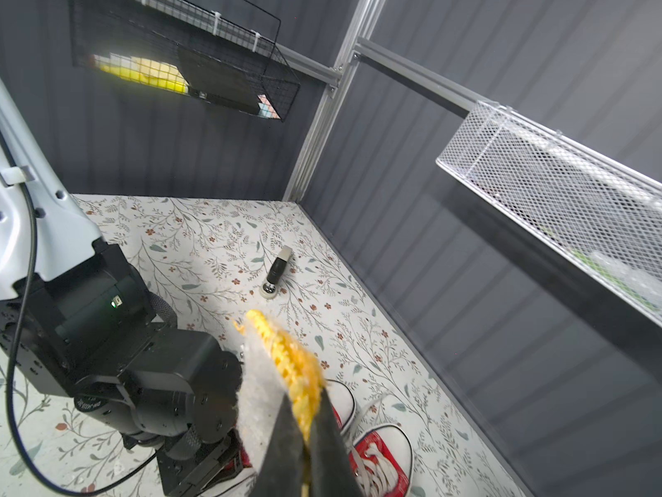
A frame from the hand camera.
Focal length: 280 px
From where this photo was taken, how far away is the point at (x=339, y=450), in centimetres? Roughly 6.7 centimetres from the viewpoint.
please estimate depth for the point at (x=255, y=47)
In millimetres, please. Looks like 598 millimetres.
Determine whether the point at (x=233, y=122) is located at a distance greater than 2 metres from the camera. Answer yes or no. no
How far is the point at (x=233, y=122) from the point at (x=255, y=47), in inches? I get 6.8 inches.
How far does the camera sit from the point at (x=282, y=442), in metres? 0.069 metres, roughly.
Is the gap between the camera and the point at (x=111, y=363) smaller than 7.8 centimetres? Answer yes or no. no
